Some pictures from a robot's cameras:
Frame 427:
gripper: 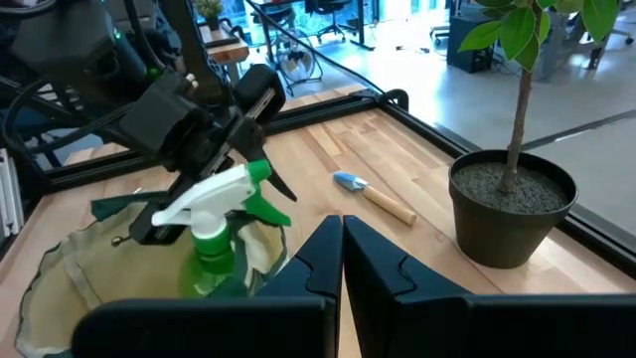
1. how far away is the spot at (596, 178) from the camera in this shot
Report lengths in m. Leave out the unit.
1.74
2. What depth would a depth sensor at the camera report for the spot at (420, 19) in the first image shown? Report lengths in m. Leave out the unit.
4.72
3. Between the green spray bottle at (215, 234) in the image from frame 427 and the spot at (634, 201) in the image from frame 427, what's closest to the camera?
green spray bottle at (215, 234) in the image from frame 427
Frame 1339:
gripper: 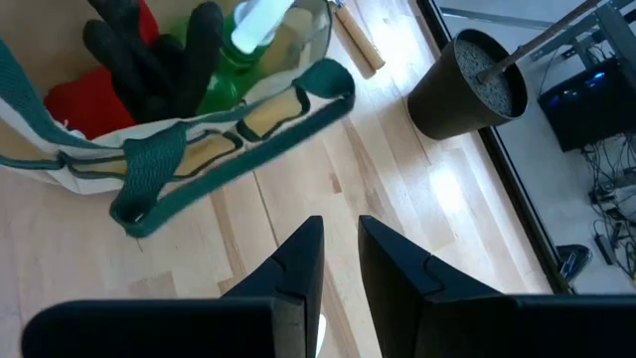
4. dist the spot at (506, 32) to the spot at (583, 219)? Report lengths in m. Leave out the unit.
1.54
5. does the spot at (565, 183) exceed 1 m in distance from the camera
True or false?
True.
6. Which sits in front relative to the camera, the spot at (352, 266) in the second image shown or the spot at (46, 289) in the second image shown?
spot at (46, 289) in the second image shown
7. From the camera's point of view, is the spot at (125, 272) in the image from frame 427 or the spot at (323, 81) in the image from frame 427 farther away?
spot at (323, 81) in the image from frame 427
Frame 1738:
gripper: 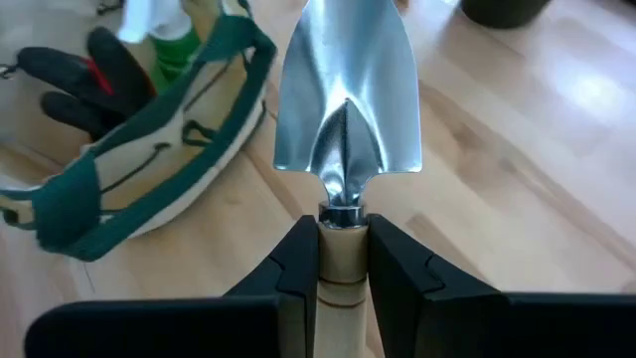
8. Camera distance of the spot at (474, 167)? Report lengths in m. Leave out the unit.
0.27
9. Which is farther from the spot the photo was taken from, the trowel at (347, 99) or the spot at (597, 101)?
spot at (597, 101)
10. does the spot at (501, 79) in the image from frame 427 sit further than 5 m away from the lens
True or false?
False.
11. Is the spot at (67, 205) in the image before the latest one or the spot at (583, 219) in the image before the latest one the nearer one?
spot at (67, 205) in the image before the latest one
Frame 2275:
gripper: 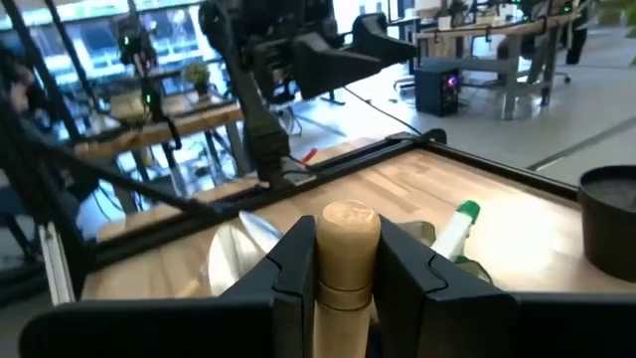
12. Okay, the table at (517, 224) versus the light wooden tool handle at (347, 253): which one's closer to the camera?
light wooden tool handle
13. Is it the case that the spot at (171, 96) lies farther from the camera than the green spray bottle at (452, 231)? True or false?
True.
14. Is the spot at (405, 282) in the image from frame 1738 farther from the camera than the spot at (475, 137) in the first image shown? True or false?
False.
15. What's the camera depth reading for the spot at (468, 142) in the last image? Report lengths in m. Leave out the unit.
2.79
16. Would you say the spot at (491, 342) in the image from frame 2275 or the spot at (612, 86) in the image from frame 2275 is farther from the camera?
spot at (612, 86) in the image from frame 2275
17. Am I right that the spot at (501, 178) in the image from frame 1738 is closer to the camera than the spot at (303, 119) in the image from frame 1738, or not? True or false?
False.
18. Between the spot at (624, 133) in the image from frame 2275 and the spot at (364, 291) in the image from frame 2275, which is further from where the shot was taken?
spot at (624, 133) in the image from frame 2275
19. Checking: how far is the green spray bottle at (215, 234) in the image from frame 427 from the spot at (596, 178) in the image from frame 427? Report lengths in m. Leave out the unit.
2.18
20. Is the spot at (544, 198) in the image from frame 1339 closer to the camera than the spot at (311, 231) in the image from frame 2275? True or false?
False.
